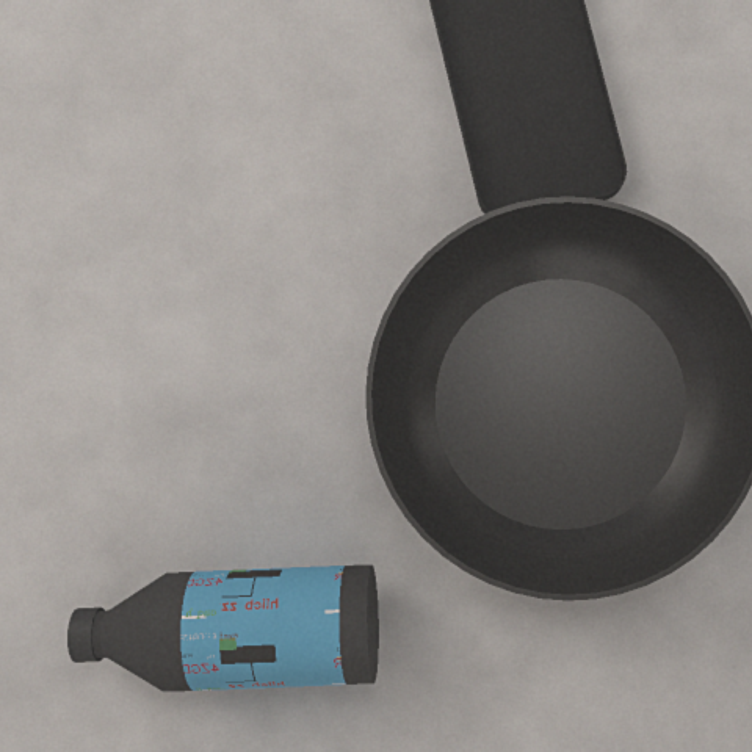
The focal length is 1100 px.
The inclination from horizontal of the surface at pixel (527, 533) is 34 degrees.
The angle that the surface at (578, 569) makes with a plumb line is 36 degrees.
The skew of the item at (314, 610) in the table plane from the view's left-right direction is 2 degrees.
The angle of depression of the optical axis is 82 degrees.
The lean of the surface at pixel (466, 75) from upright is 90 degrees.
